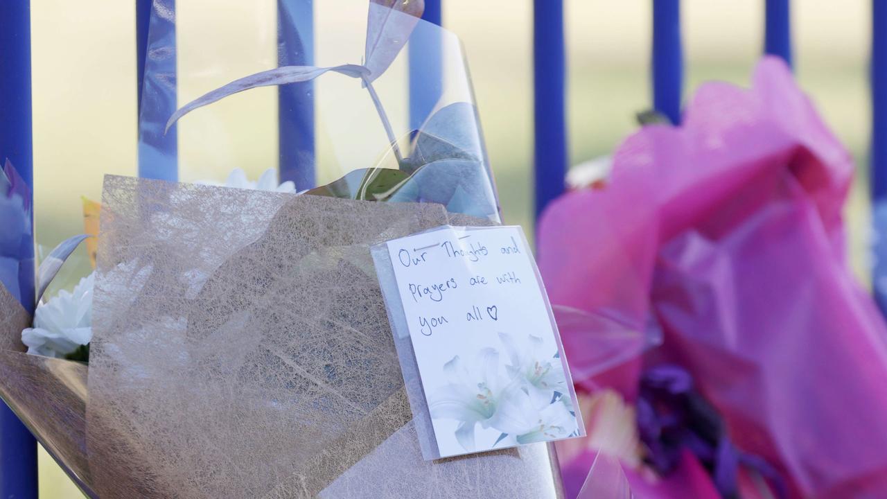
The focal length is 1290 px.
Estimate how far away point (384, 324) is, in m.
0.585
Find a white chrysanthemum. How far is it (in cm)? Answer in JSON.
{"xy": [258, 185], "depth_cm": 60.5}
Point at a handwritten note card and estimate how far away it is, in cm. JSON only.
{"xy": [484, 338], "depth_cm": 57.9}
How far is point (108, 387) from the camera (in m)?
0.561
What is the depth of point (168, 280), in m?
0.569
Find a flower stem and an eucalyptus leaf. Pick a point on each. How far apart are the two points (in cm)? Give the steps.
Flower stem: pixel (384, 120), depth: about 61.5 cm
Eucalyptus leaf: pixel (265, 82), depth: about 60.5 cm
Difference in the image plane: about 5.8 cm
Depth difference = 61.5 - 60.5 = 1.0 cm
Total distance = sqrt(difference in the image plane^2 + depth difference^2) = sqrt(5.8^2 + 1.0^2) = 5.9 cm
